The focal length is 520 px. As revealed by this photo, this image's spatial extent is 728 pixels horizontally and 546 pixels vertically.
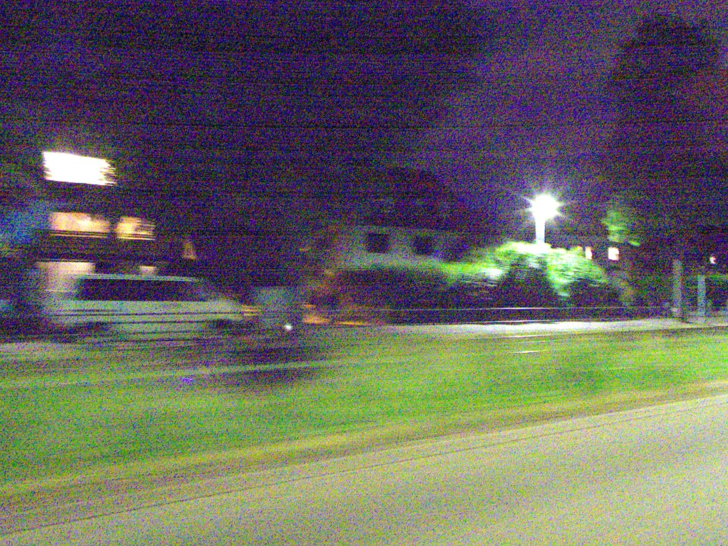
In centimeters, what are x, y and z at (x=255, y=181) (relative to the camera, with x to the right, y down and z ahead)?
(-296, -239, 1429)

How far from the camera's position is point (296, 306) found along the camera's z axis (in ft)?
49.5

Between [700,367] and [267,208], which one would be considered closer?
[700,367]

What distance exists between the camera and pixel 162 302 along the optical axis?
13.3 m

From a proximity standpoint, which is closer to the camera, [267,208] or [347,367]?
[347,367]

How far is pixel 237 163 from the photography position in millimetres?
13815

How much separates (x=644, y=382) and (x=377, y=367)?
12.7 feet

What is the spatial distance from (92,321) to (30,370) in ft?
14.3

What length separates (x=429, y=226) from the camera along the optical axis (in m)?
37.4

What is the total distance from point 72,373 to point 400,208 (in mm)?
30464

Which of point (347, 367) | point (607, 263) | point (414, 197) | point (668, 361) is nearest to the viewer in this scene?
point (347, 367)

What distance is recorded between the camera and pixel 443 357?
693 centimetres

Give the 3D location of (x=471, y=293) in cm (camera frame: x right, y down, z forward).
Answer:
(546, 99, 2616)

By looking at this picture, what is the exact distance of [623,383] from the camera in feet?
23.1

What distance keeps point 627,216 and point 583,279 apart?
7416 millimetres

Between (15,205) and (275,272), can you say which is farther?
(15,205)

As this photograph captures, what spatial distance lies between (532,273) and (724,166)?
9754 mm

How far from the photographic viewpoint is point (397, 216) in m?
36.3

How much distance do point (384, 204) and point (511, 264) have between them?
1211 centimetres

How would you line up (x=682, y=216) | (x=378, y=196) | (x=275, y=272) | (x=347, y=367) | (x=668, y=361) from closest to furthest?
(x=347, y=367), (x=668, y=361), (x=378, y=196), (x=275, y=272), (x=682, y=216)

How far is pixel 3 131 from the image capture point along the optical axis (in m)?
21.0

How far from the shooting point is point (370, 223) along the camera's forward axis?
35.1 meters

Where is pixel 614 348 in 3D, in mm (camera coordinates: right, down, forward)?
(4333, 1264, 8855)
